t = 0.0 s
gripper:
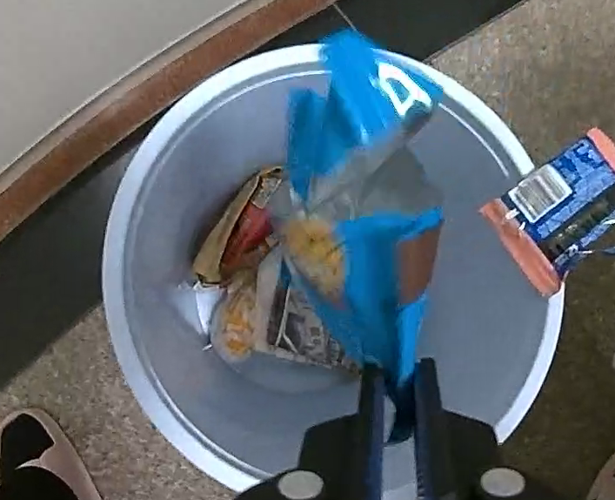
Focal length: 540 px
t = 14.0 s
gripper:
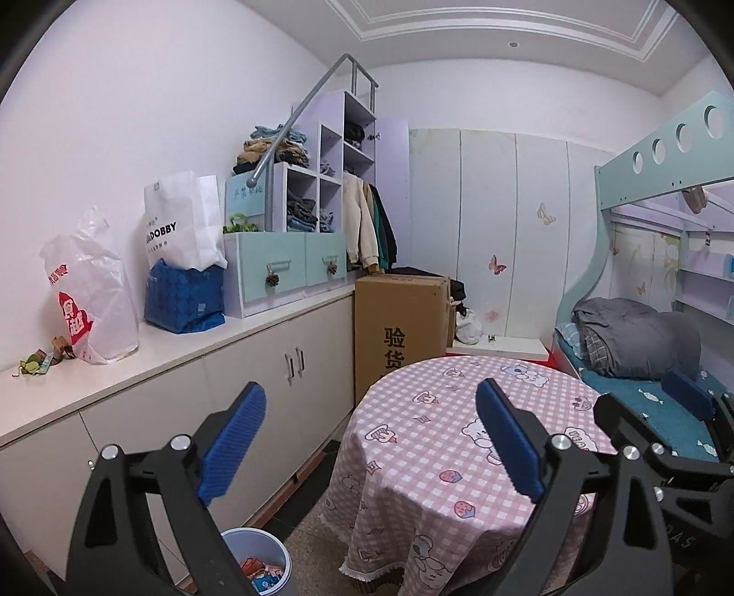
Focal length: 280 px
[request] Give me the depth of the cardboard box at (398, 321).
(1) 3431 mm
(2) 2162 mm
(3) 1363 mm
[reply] 3
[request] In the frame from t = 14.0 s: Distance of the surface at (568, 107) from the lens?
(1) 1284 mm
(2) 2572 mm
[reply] 1
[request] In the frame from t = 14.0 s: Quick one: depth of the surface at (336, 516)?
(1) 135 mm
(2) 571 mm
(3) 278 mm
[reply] 2
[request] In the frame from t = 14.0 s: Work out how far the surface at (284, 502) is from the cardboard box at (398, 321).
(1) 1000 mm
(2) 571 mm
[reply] 1
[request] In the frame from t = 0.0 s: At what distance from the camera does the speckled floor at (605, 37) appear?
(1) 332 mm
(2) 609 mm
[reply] 2
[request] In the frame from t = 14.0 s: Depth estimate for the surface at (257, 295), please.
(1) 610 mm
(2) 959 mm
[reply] 2
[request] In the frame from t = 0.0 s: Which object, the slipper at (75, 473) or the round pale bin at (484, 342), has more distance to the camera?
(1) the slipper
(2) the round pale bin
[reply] 1
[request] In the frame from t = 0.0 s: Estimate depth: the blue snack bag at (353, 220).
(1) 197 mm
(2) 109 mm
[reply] 2
